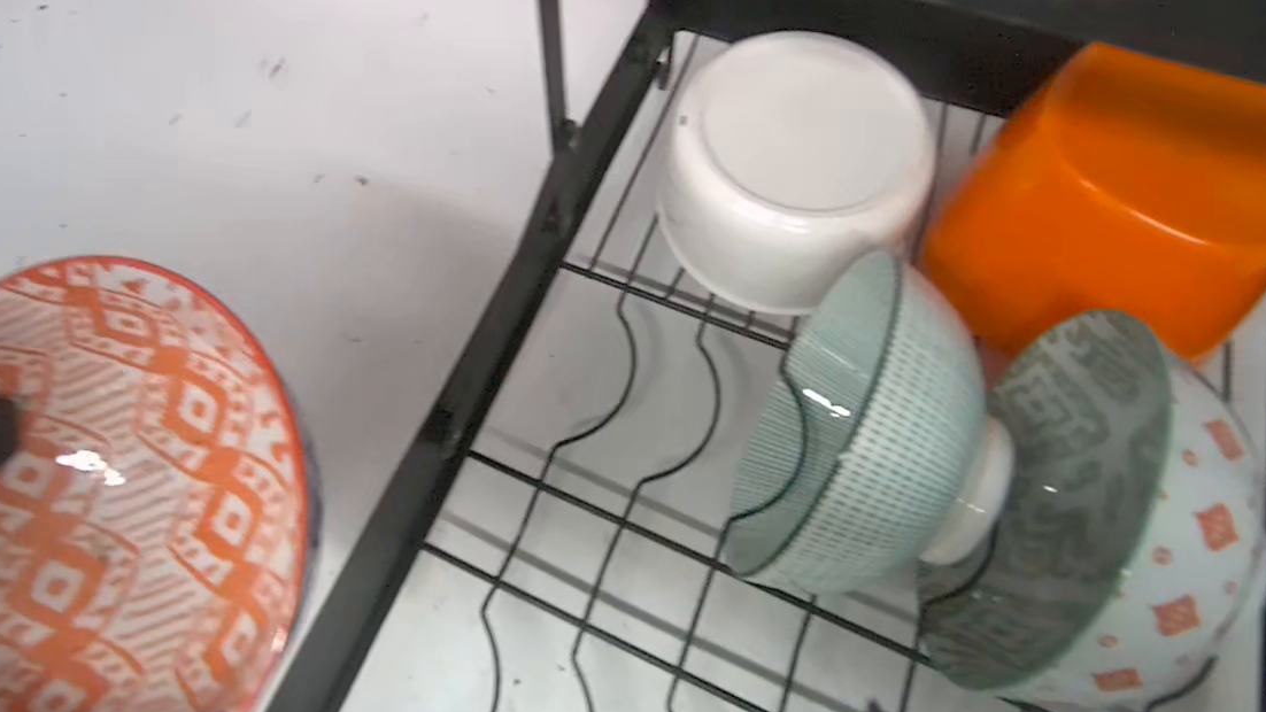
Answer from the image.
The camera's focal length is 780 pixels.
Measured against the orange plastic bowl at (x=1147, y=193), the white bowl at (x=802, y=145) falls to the left in the image.
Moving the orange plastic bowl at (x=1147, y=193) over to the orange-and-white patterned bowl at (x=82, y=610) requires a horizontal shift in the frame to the left.
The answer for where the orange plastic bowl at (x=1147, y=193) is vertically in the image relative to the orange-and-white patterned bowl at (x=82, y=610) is up.
